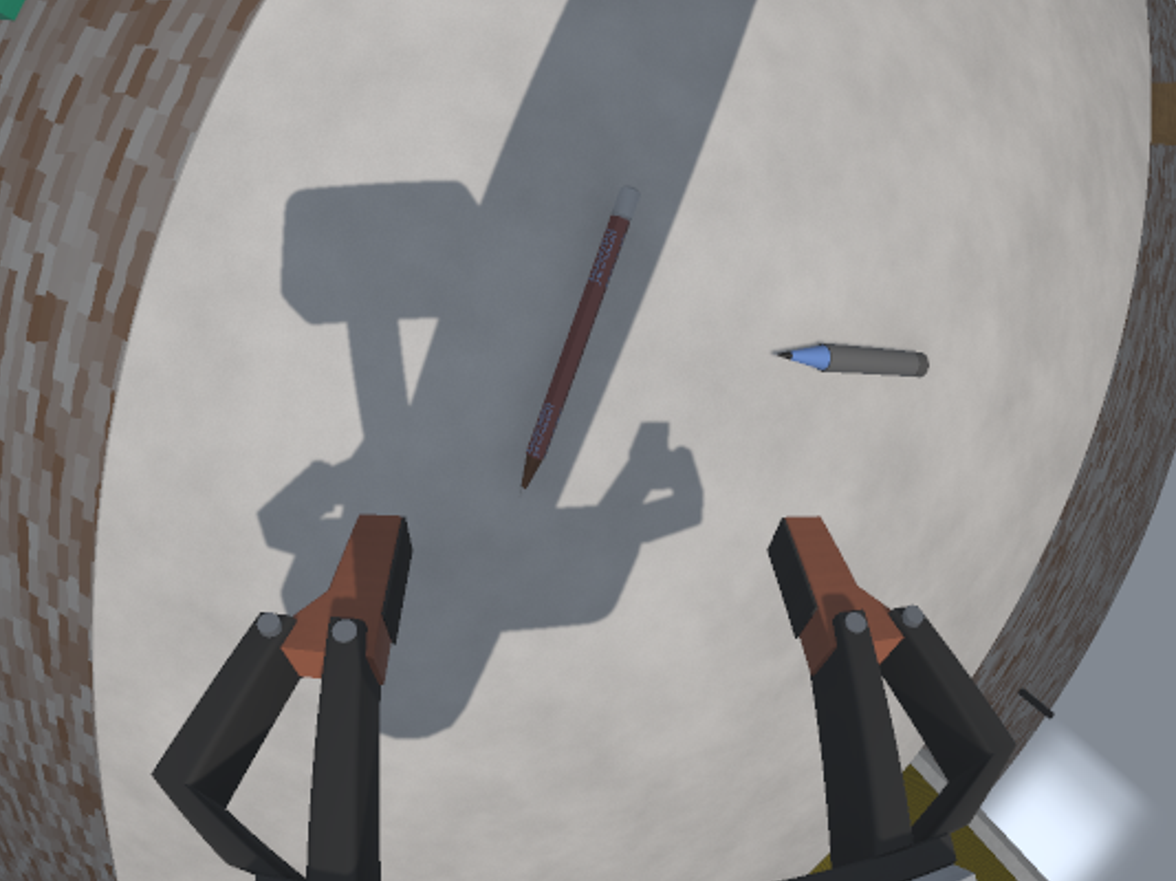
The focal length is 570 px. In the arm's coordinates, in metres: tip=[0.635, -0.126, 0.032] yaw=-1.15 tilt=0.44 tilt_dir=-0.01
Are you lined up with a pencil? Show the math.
Pencil: pixel (580, 331)
Spot straight below the gripper: (527, 432)
Offset right in the image: about 0.016 m
Offset up in the image: about 0.036 m
Image right, in the arm's axes = (cos(yaw), sin(yaw)) = (cos(-1.15), sin(-1.15)) = (0.408, -0.913)
Image up, in the arm's axes = (-sin(yaw), cos(yaw)) = (0.913, 0.408)
Move = offset right * image right + offset up * image up = 0.016 * (0.408, -0.913) + 0.036 * (0.913, 0.408) = (0.039, 0.000) m
Goal = tip + move = (0.635, -0.126) + (0.039, 0.000) = (0.674, -0.126) m
Length of the move = sqrt(0.039^2 + 0.000^2) = 0.039 m
Lined up (within 0.02 m)? 0.039 >= 0.02, so no
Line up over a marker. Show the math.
Marker: pixel (862, 360)
Spot straight below the gripper: (527, 432)
Offset right in the image: about 0.138 m
Offset up in the image: about 0.029 m
Image right, in the arm's axes = (cos(yaw), sin(yaw)) = (cos(-1.15), sin(-1.15)) = (0.408, -0.913)
Image up, in the arm's axes = (-sin(yaw), cos(yaw)) = (0.913, 0.408)
Move = offset right * image right + offset up * image up = 0.138 * (0.408, -0.913) + 0.029 * (0.913, 0.408) = (0.083, -0.114) m
Goal = tip + move = (0.635, -0.126) + (0.083, -0.114) = (0.718, -0.240) m
Length of the move = sqrt(0.083^2 + (-0.114)^2) = 0.141 m
Lined up before the move (within 0.02 m)? 0.141 >= 0.02, so no
